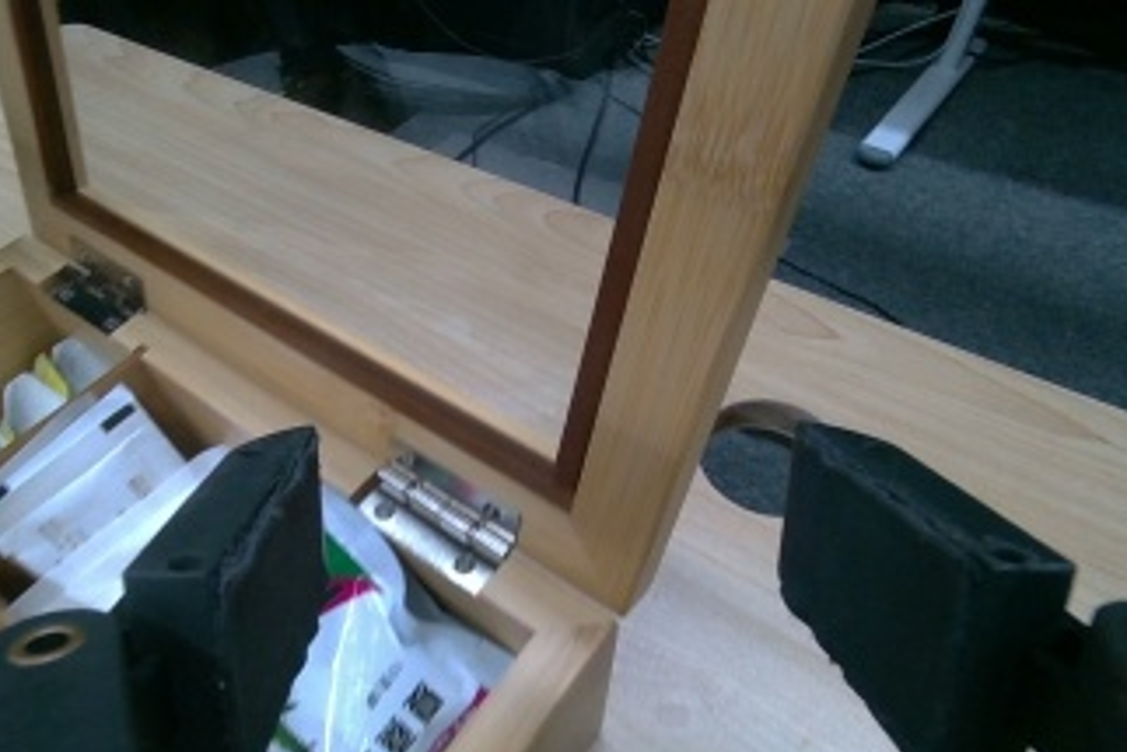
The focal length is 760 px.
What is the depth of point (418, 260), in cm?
34.3
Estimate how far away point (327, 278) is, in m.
0.339
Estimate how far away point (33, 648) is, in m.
0.063
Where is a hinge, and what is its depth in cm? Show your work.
Position in the image: (442, 515)
Edges: (417, 556), (462, 482)
Span in the image = √((462 − 417)² + (556 − 482)²) = 87 px
True span ≈ 2.0 cm
Distance from the camera = focal length × true span ÷ span in the image = 760 × 2.0 ÷ 87 = 17.5 cm
